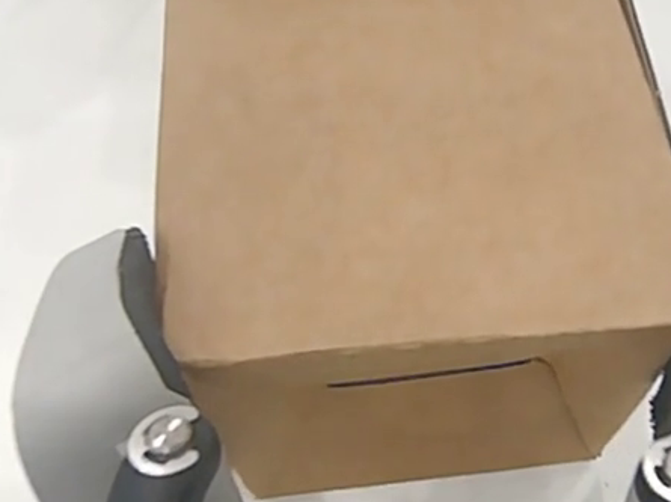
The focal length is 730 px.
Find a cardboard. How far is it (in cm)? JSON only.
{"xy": [427, 243], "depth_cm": 10.6}
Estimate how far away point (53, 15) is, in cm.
23.1
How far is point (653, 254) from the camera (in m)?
0.107
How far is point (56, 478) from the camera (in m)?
0.086
